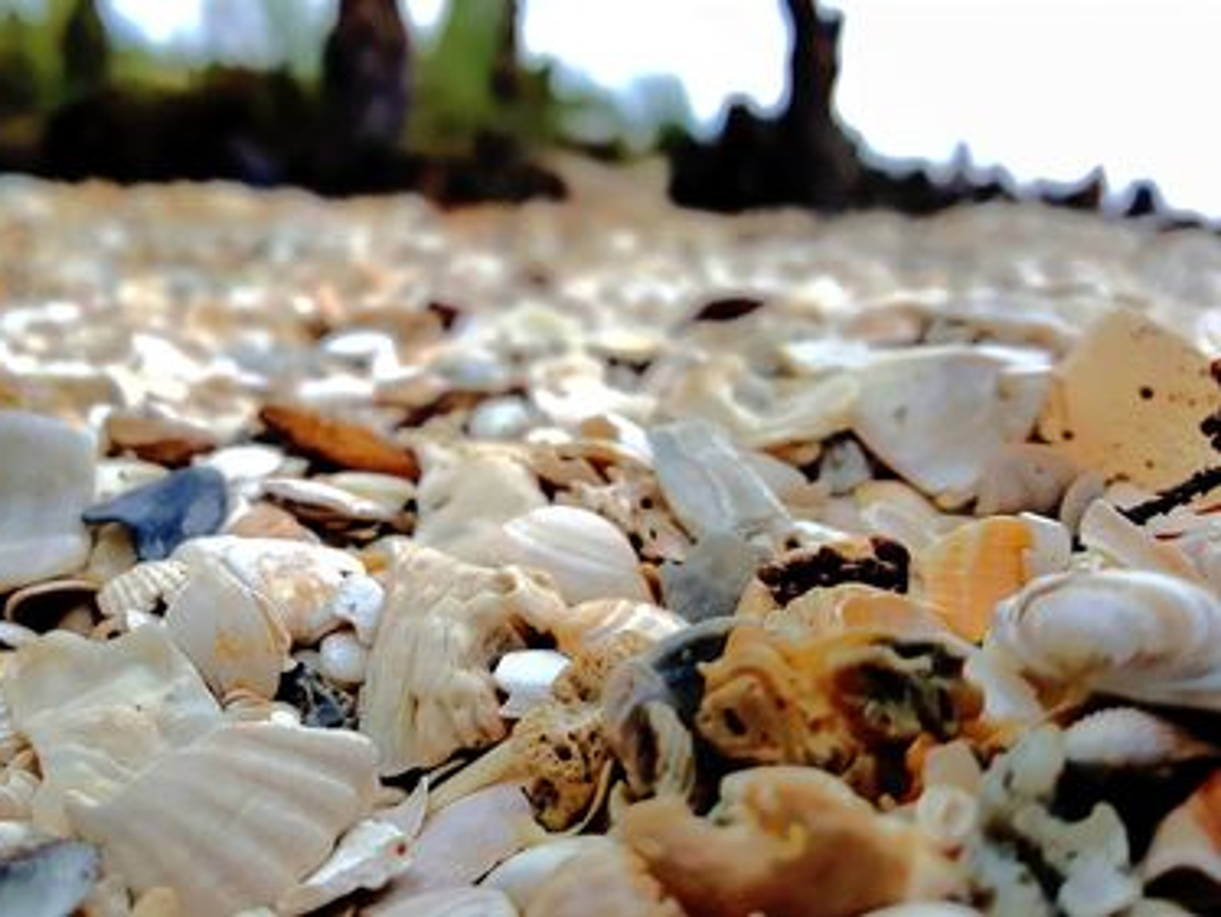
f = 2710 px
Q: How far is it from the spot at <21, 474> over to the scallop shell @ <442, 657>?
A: Approximately 9.3 cm.
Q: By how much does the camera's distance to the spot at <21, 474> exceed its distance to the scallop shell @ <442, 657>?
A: Approximately 6.7 cm.
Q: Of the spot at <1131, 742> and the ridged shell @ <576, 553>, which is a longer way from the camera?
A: The ridged shell @ <576, 553>.
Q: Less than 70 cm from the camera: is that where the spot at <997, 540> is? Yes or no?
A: Yes.
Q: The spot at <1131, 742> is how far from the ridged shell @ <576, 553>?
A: Approximately 10.5 cm.
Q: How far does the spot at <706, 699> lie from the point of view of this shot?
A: Approximately 28.1 cm.
